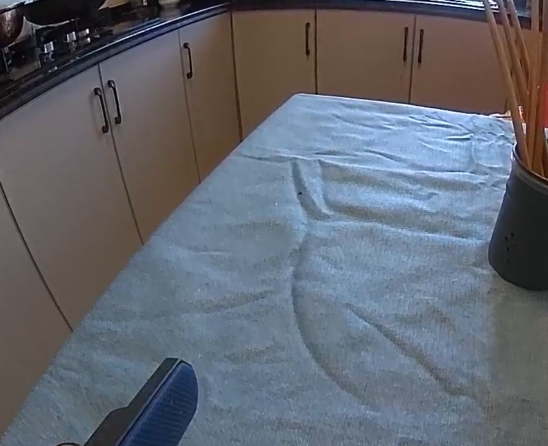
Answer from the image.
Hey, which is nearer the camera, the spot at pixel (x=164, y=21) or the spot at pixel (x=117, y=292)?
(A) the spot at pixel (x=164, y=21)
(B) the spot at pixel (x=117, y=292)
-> B
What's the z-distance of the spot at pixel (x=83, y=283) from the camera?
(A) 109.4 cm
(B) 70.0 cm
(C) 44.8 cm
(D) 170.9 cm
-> A
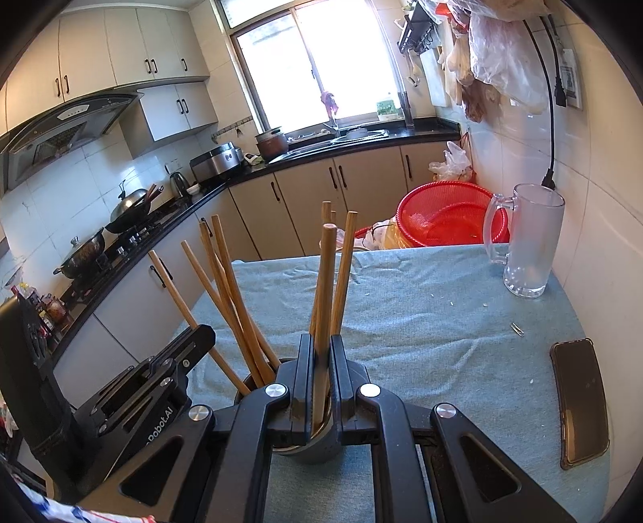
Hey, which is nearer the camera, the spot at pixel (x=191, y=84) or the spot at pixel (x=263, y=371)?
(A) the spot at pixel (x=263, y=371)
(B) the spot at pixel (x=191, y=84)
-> A
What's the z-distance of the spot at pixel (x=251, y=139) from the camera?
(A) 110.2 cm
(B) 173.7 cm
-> B
